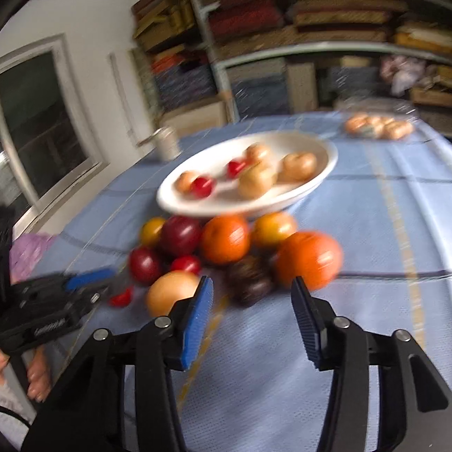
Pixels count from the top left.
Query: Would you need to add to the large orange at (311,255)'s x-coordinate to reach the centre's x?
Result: no
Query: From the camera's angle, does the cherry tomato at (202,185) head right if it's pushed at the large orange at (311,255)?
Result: yes
